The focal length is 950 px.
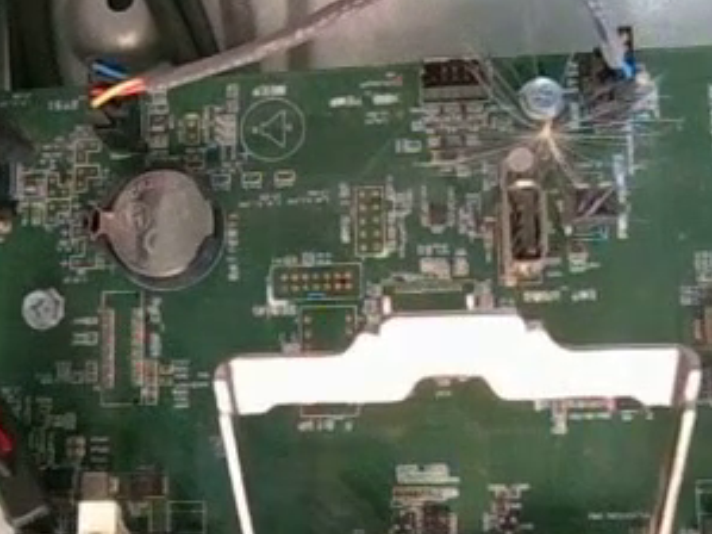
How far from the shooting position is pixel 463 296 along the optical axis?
6.75 inches

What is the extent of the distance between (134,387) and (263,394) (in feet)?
0.183

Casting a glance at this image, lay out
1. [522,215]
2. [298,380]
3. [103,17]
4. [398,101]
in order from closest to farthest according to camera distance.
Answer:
1. [298,380]
2. [522,215]
3. [398,101]
4. [103,17]

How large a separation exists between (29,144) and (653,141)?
0.373ft

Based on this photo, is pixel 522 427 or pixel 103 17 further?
pixel 103 17

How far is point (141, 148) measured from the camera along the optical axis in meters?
0.182

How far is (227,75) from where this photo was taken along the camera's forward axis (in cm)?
18.5

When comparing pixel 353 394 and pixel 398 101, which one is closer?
pixel 353 394

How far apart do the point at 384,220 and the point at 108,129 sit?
0.053 metres

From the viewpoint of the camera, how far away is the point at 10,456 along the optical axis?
0.148 m

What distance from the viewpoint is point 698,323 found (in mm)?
167

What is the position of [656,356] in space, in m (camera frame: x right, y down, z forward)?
(0.037, 0.011, 0.119)

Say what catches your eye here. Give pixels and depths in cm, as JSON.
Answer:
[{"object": "cpu cover", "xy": [451, 356], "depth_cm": 11.9}]

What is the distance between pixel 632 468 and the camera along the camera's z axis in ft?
0.533

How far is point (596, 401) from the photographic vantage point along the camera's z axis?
6.51 inches

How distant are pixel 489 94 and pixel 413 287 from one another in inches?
1.50

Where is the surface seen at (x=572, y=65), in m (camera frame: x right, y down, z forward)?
(0.039, -0.036, 0.178)

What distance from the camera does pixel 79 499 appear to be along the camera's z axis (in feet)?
0.548
